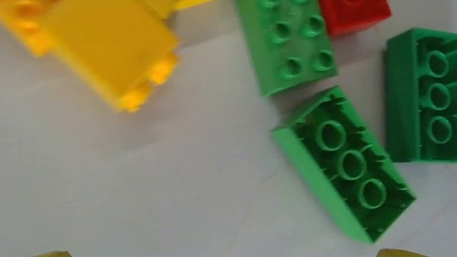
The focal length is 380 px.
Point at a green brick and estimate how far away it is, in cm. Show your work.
Position in the image: (285, 27)
Opposite edges: (243, 26), (318, 6)
Span in pixels = √((318 - 243)² + (26 - 6)²) = 78 px
Real span ≈ 3.4 cm
Distance from the camera = focal length × real span / span in pixels = 380 × 3.4 / 78 = 16.6 cm
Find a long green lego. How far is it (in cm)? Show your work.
Position in the image: (325, 139)
Opposite edges: (313, 191), (379, 143)
Span in pixels = √((379 - 313)² + (191 - 143)²) = 82 px
Real span ≈ 3.6 cm
Distance from the camera = focal length × real span / span in pixels = 380 × 3.6 / 82 = 16.7 cm
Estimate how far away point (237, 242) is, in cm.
16.8
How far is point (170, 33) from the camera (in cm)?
13.6
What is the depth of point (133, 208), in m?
0.157
